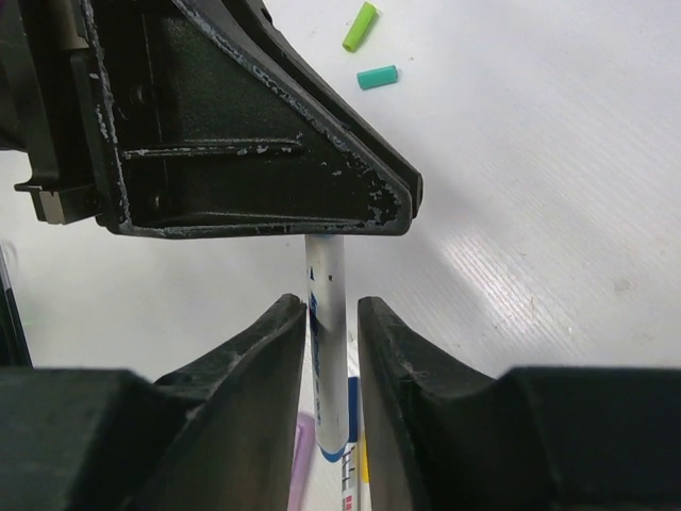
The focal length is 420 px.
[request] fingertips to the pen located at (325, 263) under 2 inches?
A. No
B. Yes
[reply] B
